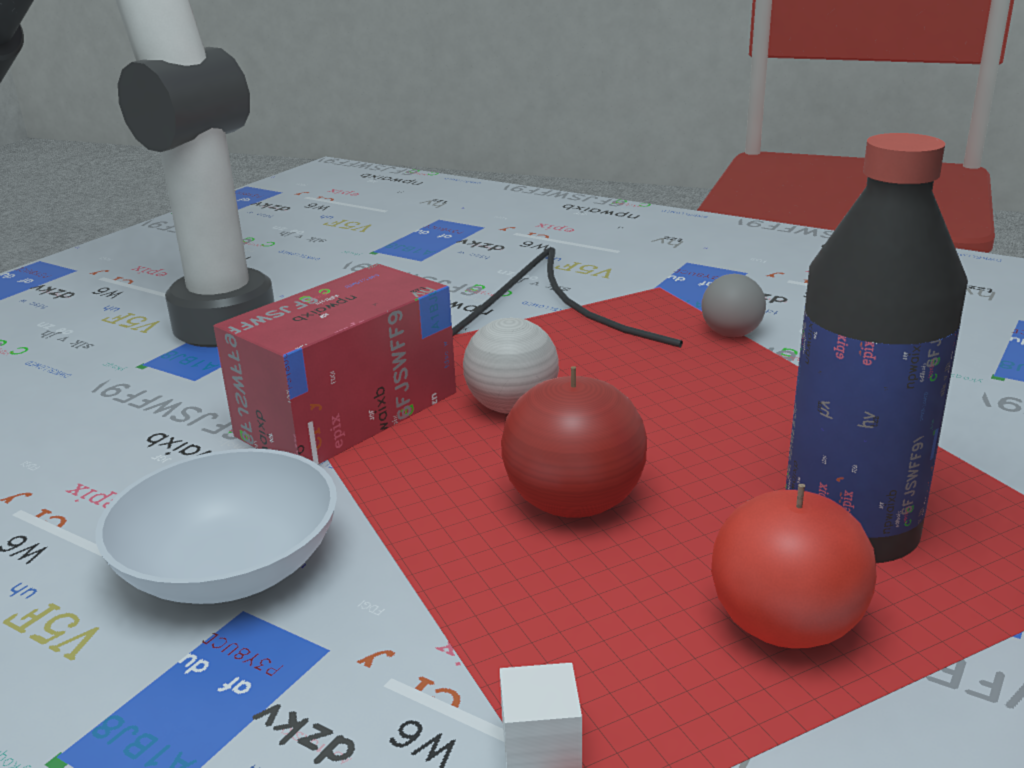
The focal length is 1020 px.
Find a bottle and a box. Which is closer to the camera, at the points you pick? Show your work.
Bottle: at (880, 348), depth ≈ 42.3 cm
Box: at (337, 362), depth ≈ 55.4 cm
Depths: 42.3 < 55.4
Answer: bottle
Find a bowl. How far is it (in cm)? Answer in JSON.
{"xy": [217, 524], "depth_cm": 51.1}
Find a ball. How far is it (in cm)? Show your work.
Location: (508, 362)
Edges: (469, 389), (545, 332)
Size in pixels = √((545 - 469)² + (389 - 332)²) = 95 px
Physical size ≈ 5.5 cm
Depth = focal length × physical size / size in pixels = 1020 × 5.5 / 95 = 59.1 cm
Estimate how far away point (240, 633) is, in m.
0.445
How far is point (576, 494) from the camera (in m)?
0.481
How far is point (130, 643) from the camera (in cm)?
44.2
